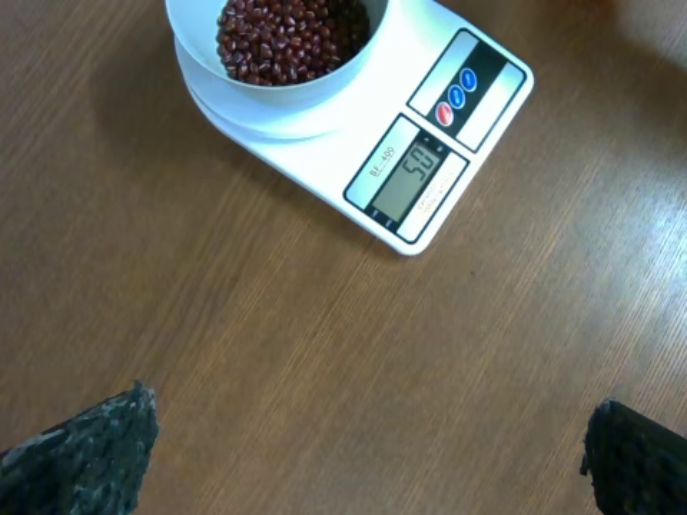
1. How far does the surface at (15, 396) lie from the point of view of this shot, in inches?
12.2in.
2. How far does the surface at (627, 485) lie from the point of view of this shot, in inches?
3.2in.
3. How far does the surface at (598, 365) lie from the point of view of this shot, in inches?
11.2in.
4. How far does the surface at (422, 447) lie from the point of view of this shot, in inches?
11.2in.
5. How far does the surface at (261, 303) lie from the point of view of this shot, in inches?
12.1in.
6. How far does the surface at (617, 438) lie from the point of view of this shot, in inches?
3.3in.
